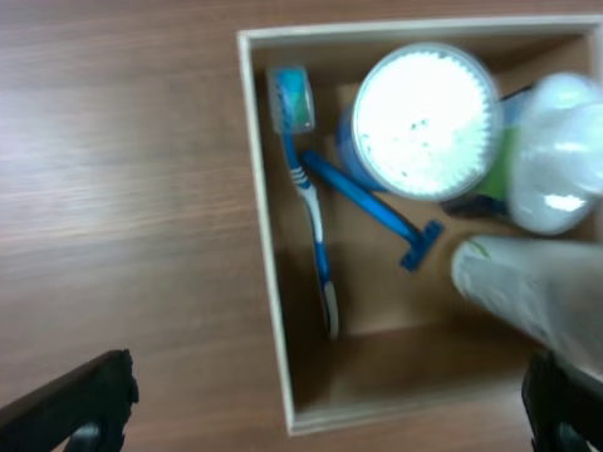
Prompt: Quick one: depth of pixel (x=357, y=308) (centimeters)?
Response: around 30.1 cm

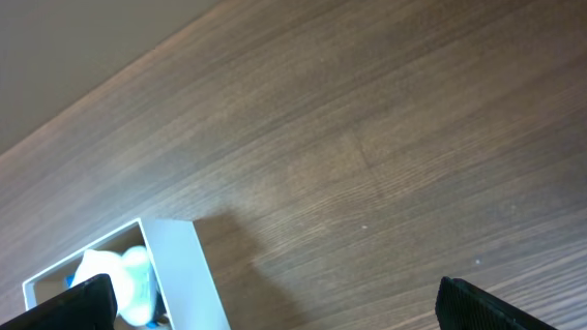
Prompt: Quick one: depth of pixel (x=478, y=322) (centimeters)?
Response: around 7.9 cm

